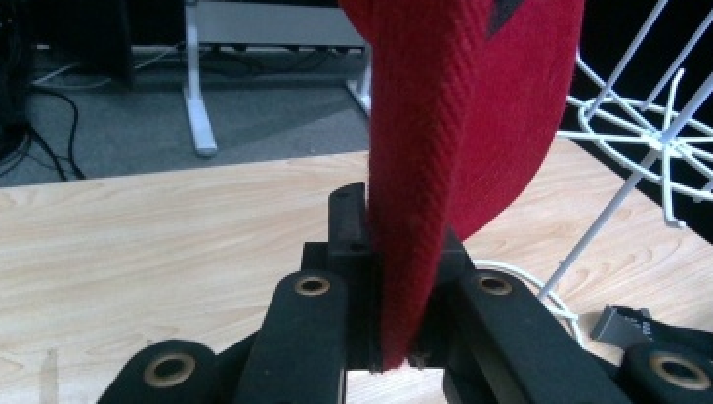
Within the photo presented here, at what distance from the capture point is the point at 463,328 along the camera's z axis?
72mm

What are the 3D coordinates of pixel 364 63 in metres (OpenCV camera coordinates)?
(0.040, -0.735, 2.259)

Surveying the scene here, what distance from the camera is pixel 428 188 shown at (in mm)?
68

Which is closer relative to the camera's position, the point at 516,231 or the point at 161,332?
the point at 161,332

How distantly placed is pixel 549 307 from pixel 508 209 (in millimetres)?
148

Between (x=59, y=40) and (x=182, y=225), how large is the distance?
1.556 m

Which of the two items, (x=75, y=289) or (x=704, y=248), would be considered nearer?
(x=75, y=289)

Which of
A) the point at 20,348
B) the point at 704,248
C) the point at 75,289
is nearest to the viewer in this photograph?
the point at 20,348

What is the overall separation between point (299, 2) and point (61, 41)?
0.923 meters

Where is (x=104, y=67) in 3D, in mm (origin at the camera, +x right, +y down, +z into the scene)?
(-875, -468, 1431)

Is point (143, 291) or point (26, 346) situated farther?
point (143, 291)

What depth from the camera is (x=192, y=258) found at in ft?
1.203

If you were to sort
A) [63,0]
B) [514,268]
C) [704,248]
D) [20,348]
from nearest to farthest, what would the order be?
[20,348] → [514,268] → [704,248] → [63,0]

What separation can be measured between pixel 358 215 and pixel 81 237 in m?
0.355

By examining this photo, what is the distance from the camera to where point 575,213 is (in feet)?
1.802

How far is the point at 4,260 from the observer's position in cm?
32.4

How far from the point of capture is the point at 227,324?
327 mm

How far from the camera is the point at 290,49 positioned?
2154 millimetres

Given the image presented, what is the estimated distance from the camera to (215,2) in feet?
4.835

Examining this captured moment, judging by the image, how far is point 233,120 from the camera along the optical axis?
1.620 m

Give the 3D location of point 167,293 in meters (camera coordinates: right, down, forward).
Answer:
(-0.153, 0.074, 0.335)

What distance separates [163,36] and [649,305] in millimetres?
1976

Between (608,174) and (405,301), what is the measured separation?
26.91 inches
